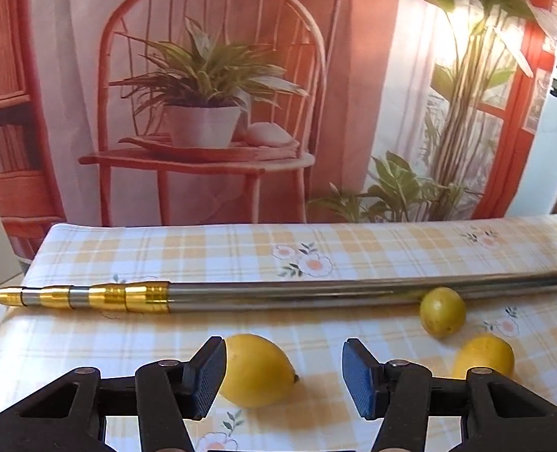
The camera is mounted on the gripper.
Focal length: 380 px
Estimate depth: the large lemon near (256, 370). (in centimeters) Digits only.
25.1
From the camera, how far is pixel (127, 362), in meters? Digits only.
0.295
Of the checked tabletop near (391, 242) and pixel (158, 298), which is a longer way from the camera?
checked tabletop near (391, 242)
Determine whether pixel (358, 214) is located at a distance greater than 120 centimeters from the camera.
No
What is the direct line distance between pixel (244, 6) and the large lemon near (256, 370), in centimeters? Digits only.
56.5
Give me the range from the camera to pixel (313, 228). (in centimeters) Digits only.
48.8
